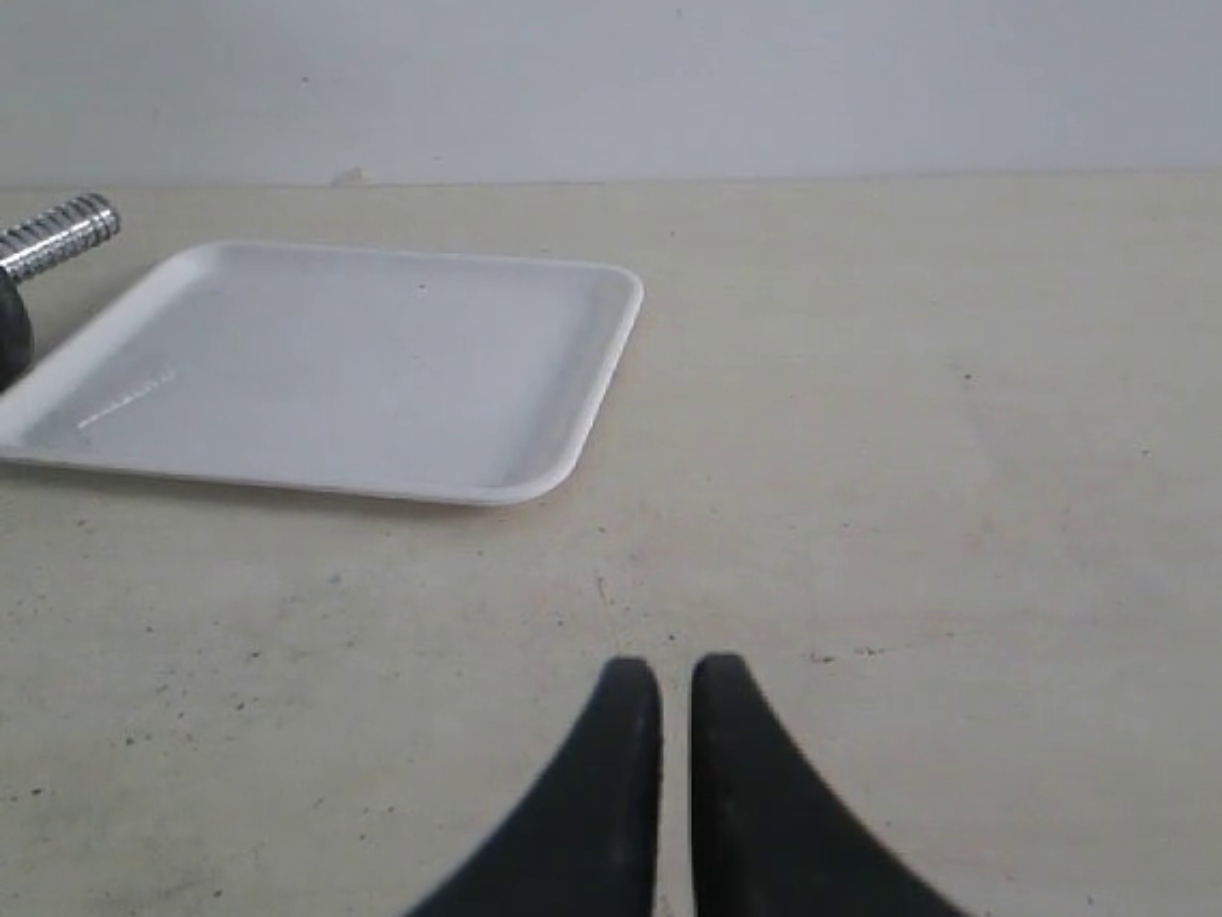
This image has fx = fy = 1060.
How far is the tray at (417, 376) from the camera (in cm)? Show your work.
Physical span ≈ 26.2 cm
Opposite edges: (55, 354), (606, 388)
Span in pixels = √((606 − 55)² + (388 − 354)²) = 552 px
Depth = focal length × physical span ÷ span in pixels = 1060 × 26.2 ÷ 552 = 50.3 cm
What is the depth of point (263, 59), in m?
0.624
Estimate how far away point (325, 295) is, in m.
0.553
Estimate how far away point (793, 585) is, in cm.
37.4
